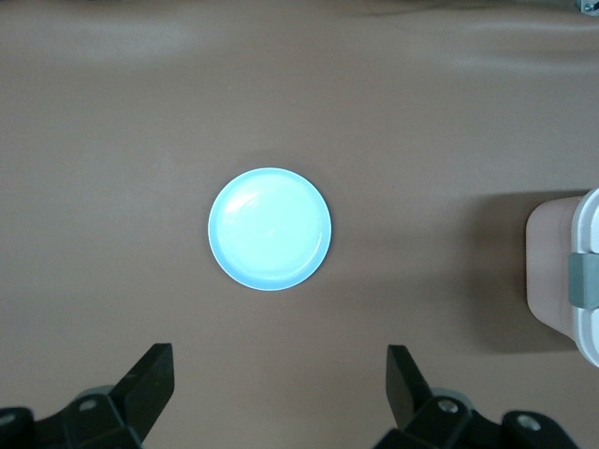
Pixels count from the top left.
[request] Give the depth of the point at <397, 351> relative to the camera.
[reply] 14.4 cm
[request] Quick one: depth of the point at <270, 309>?
[reply] 57.1 cm
[request] I'm wondering how far the point at <216, 227> is from the point at <270, 309>.
[reply] 15.2 cm
[request] How far back from the lens is the point at <353, 333>?
[reply] 57.5 cm
[request] What's the range from the camera to the point at <180, 308>?
[reply] 56.9 cm
[request] Give me the depth of the point at <372, 73>.
[reply] 56.2 cm
